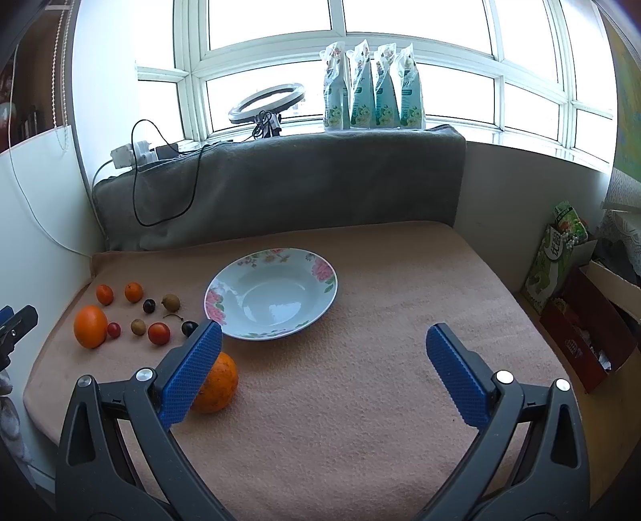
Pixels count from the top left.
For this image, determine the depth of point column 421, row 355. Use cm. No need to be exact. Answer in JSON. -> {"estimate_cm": 23}
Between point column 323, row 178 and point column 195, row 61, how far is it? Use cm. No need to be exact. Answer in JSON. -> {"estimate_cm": 106}
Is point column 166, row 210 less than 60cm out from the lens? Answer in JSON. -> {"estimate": true}
